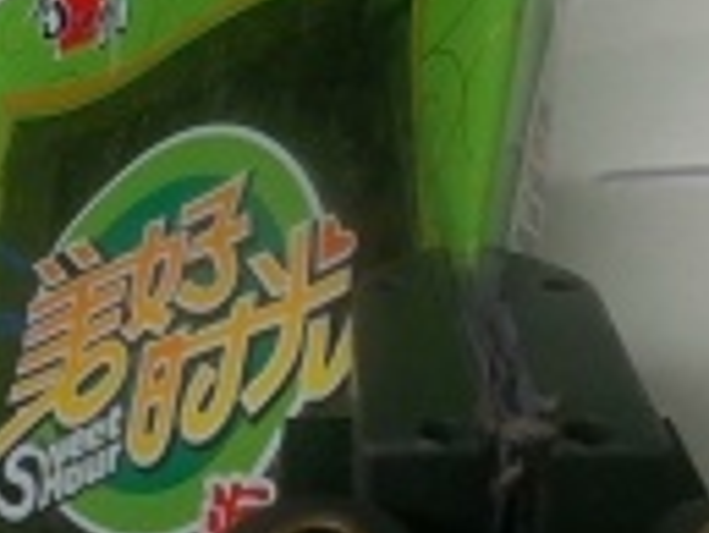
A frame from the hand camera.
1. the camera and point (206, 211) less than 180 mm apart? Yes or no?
yes
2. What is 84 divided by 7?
84 divided by 7 is 12.
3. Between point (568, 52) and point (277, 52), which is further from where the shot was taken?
point (568, 52)
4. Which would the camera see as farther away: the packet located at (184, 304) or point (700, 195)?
point (700, 195)
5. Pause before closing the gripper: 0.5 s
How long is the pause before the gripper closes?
The pause before the gripper closes is 0.5 s.
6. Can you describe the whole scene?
A green and dark package with yellow-orange Chinese lettering on a round green logo fills much of the view. A dark gripper part with holes in it is in front of the package at the lower right. The background on the right is a plain pale grey surface.
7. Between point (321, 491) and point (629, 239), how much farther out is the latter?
86 mm
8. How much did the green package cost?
Can't tell from the photo.
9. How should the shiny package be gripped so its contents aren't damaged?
Grip it gently and avoid squeezing hard, in case what's inside is easily crushed.
